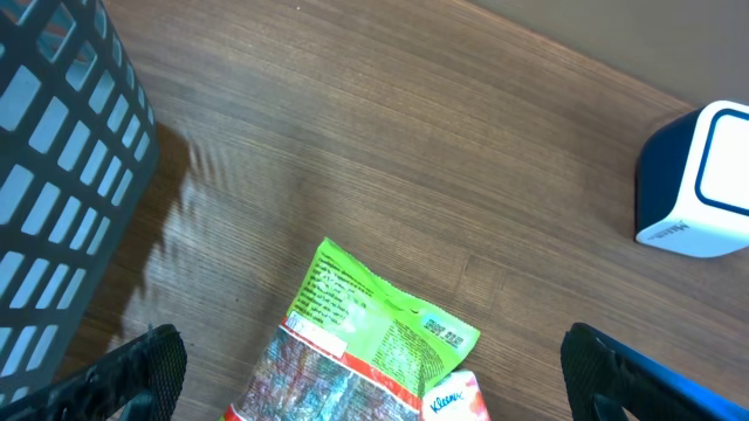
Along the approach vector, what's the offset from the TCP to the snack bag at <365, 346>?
0.129m
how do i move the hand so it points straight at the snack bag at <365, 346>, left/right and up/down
0.006m to the left; 0.133m down
